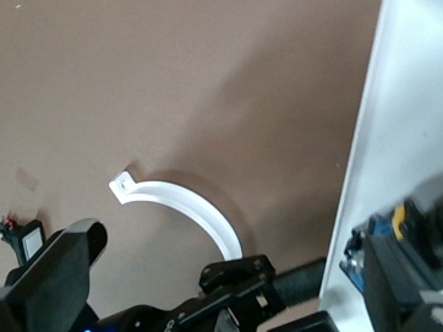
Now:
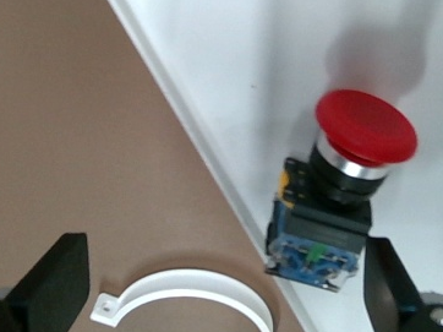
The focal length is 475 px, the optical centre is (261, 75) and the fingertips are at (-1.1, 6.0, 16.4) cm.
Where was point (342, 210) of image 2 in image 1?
[433, 264]
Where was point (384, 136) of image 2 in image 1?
out of view
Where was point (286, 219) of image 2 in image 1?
[384, 242]
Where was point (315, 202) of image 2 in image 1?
[418, 246]
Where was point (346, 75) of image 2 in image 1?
out of view
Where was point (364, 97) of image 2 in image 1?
out of view
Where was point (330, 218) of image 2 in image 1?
[421, 264]
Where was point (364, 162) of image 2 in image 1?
out of view
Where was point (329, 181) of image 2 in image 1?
out of view
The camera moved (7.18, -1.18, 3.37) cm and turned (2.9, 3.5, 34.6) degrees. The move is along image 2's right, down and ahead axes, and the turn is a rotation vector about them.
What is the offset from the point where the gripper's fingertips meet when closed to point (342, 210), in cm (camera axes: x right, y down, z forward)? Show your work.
Match in image 1: (433, 264)
Lens distortion: small
Without the rotation = (433, 264) rotated by (-2.9, -3.5, -34.6) degrees = (487, 163)
Parallax in x = 487 − 342 = 145 px
Pixels from centre = 487 − 261 = 226 px
Depth = (focal length × move right − pixels from centre × move ahead) / parallax = (475 × 7.18 − 226 × 3.37) / 145 = (3410.5 − 761.62) / 145 = 2648.88 / 145 = 18.3 cm
Right of the camera = (x − centre x) × depth / focal length = (342 − 261) × 18.3 / 475 = 3.1 cm
Down from the camera = (y − centre y) × depth / focal length = (210 − 75) × 18.3 / 475 = 5.2 cm
From the fingertips = (right, down, depth) − fingertips = (3.1, 5.2, 18.3) − (-1.1, 6.0, 16.4) = (4.2, -0.8, 1.9) cm
Is that point where the fingertips would close? no
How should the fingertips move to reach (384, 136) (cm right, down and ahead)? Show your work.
Match in image 1: out of view, so can't triangulate
Depth ≈ 16.7 cm
Right of the camera = (x − centre x) × depth / focal length = (384 − 261) × 16.7 / 475 = 4.3 cm
Down from the camera = (y − centre y) × depth / focal length = (136 − 75) × 16.7 / 475 = 2.1 cm
From the fingertips = (right, down, depth) − fingertips = (4.3, 2.1, 16.7) − (-1.1, 6.0, 16.4) = (5.4, -3.9, 0.3) cm
Is that point where the fingertips would close? no
